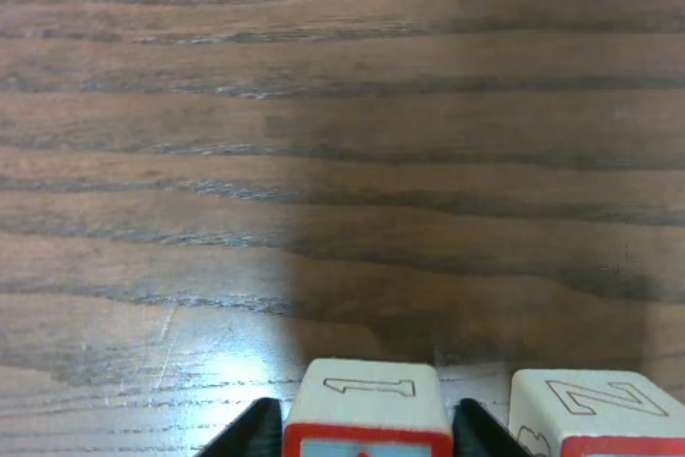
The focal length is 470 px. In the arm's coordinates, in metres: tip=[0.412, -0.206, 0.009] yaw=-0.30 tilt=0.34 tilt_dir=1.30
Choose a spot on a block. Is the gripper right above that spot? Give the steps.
Block: at (367, 437)
Going straight down, the gripper lands at: (358, 423)
Gap right in the image ~ 0.003 m
Gap up in the image ~ 0.005 m, ignoring height (the point only appears below the landing spot because of the viewpoint)
Image right, in the arm's axes = (cos(yaw), sin(yaw)) = (cos(-0.30), sin(-0.30)) = (0.955, -0.296)
Image up, in the arm's axes = (-sin(yaw), cos(yaw)) = (0.296, 0.955)
Move = gap right * image right + gap up * image up = 0.003 * (0.955, -0.296) + 0.005 * (0.296, 0.955) = (0.004, 0.004) m
Goal = tip + move = (0.412, -0.206) + (0.004, 0.004) = (0.416, -0.202) m
Distance to move = sqrt(0.004**2 + 0.004**2) = 0.006 m
Lined up (within 0.02 m)? 0.006 < 0.02, so yes
